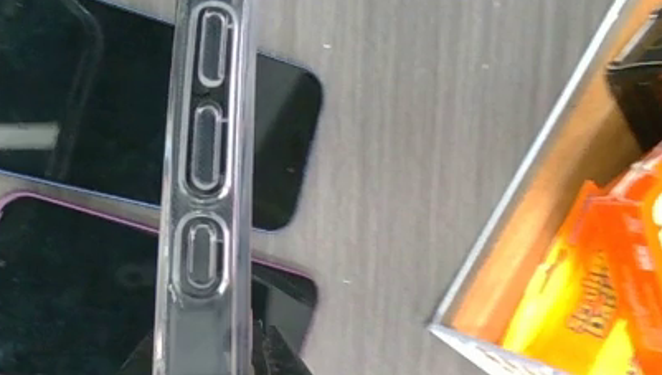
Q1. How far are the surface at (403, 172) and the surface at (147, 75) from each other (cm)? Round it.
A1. 13 cm

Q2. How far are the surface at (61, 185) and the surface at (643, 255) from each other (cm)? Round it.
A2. 24 cm

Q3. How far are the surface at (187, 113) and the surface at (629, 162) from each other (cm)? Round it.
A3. 36 cm

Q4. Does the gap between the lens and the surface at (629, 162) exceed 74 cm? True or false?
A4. False

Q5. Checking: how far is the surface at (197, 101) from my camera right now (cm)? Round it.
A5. 9 cm

